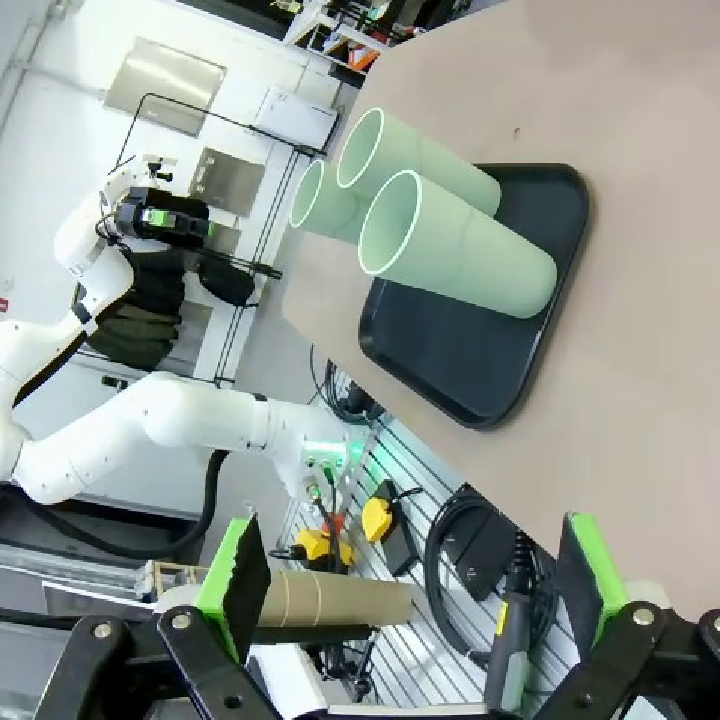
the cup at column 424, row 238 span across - 72 millimetres
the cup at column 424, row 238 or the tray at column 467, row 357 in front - The cup
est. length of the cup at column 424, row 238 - 169 millimetres
